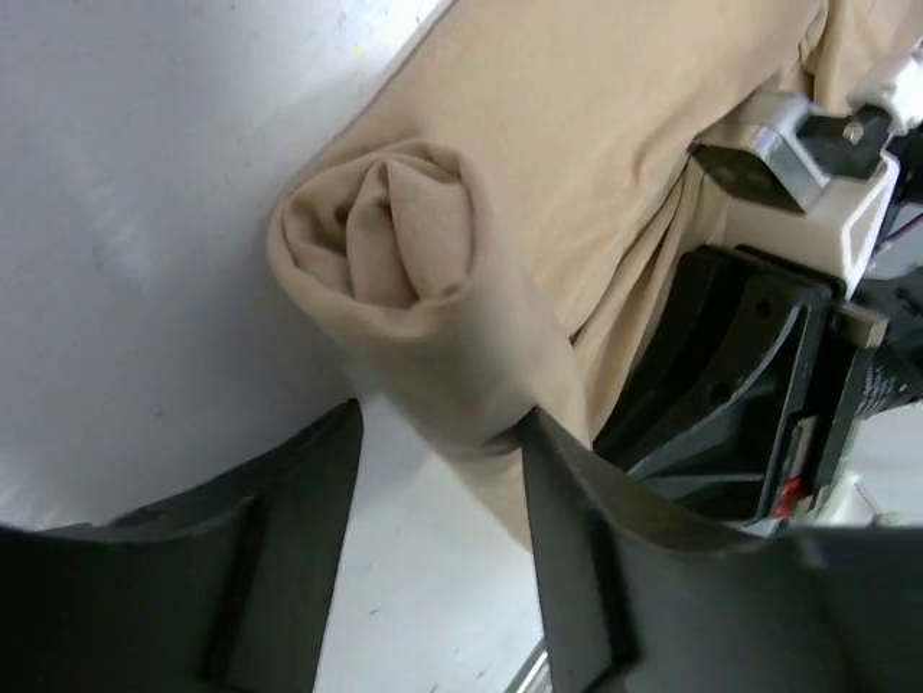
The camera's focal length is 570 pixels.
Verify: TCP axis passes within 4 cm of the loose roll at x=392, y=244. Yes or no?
No
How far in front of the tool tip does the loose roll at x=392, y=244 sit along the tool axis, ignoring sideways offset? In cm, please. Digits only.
0.6
